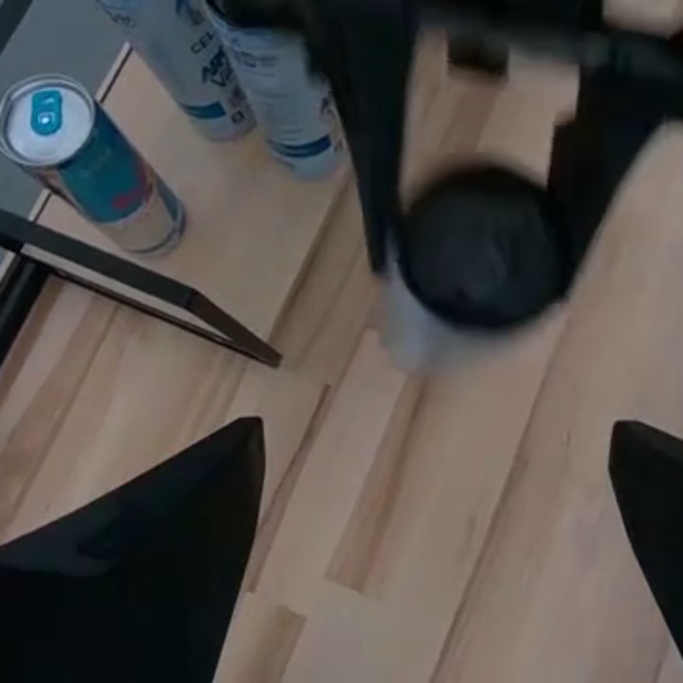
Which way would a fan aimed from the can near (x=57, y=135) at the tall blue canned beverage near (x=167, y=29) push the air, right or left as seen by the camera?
right
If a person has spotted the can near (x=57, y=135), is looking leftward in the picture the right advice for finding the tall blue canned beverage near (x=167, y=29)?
no
